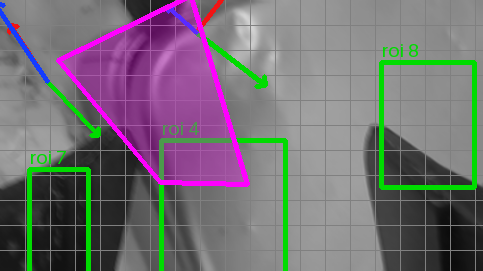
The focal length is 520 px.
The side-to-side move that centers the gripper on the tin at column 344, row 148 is 33 millimeters to the right.
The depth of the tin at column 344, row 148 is 190 millimeters.
